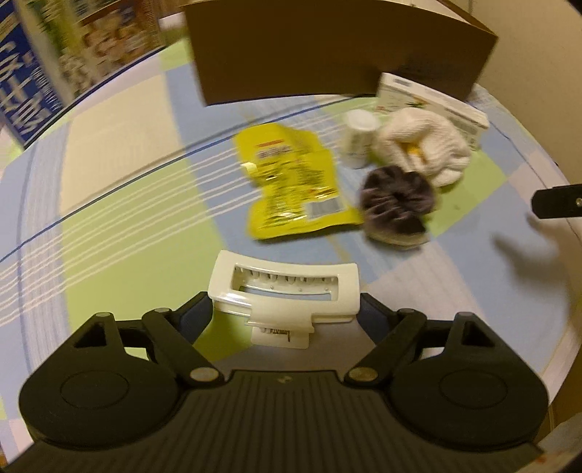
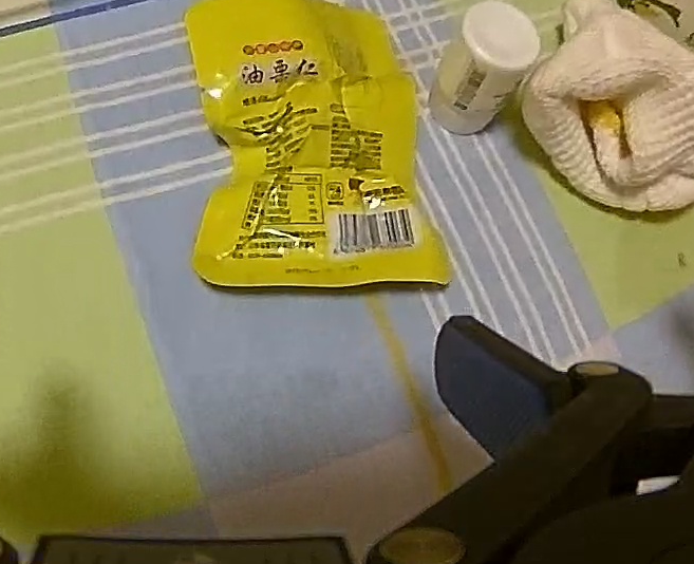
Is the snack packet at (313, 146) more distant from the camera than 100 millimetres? yes
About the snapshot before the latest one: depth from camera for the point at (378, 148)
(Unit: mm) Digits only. 194
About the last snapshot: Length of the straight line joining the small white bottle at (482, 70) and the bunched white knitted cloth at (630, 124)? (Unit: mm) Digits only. 56
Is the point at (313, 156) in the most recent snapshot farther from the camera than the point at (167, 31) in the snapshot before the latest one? no
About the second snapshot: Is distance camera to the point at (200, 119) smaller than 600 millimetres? yes
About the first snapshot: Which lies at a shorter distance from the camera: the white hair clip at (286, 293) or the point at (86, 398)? point at (86, 398)
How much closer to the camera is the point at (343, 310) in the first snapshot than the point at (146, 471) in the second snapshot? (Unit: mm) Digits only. 86
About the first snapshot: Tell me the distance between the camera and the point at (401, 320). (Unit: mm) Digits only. 99
